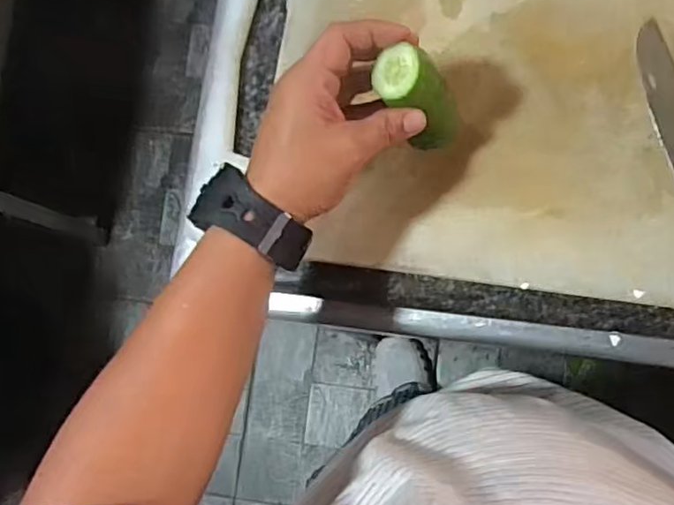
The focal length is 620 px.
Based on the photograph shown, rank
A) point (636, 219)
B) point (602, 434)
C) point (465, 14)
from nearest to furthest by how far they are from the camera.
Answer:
point (602, 434)
point (636, 219)
point (465, 14)

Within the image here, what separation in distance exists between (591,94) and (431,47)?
0.401 ft

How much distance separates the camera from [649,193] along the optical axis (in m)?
0.409

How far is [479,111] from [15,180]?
3.646ft

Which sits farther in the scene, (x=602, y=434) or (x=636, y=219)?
(x=636, y=219)

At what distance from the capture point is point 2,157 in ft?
4.141

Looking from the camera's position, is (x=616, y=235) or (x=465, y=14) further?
(x=465, y=14)

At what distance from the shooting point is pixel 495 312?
1.400ft

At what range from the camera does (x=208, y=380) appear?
1.141ft

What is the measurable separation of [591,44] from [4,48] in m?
1.163

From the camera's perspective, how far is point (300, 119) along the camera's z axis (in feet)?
1.164

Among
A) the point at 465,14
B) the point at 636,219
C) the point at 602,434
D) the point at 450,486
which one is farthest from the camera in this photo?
the point at 465,14

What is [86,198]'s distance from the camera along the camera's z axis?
1481 millimetres

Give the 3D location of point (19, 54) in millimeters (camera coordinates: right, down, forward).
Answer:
(-600, -378, 1301)

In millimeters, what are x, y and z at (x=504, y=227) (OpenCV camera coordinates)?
(121, -17, 429)

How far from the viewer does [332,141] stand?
358 mm

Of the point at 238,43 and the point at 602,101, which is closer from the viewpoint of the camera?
the point at 602,101

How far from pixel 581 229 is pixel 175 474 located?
0.301m

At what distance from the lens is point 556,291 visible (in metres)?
0.413

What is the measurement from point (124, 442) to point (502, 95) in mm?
335

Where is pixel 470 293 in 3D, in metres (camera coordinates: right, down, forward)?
(0.098, 0.030, 0.433)

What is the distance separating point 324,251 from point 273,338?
93.3 centimetres

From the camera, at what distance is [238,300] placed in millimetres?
363
